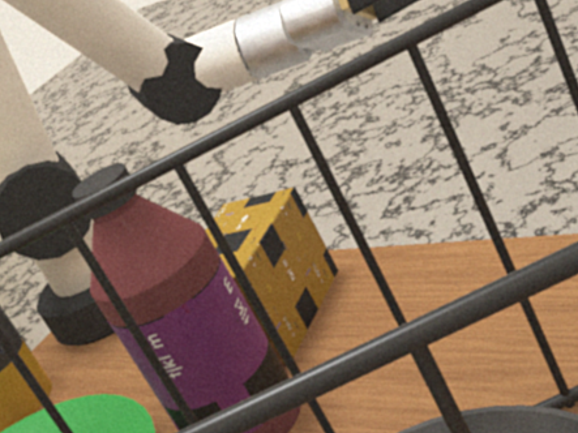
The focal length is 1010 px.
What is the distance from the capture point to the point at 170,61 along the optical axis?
815 millimetres

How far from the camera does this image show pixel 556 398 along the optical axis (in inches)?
18.13

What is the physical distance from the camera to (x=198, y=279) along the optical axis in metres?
0.49

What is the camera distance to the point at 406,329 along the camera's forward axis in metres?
0.22

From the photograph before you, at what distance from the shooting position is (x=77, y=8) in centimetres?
73.8

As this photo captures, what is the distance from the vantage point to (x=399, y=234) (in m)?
2.46

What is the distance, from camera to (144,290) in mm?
483

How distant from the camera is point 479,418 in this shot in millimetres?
433

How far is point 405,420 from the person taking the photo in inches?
19.84
